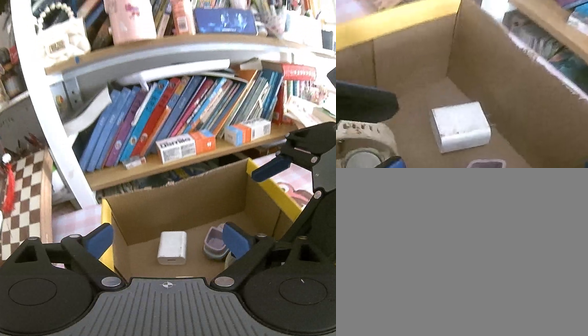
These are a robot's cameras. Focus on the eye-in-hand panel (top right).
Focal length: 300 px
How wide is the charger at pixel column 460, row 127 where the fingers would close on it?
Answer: 5.5 cm
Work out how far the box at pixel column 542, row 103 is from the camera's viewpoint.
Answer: 24.8 cm
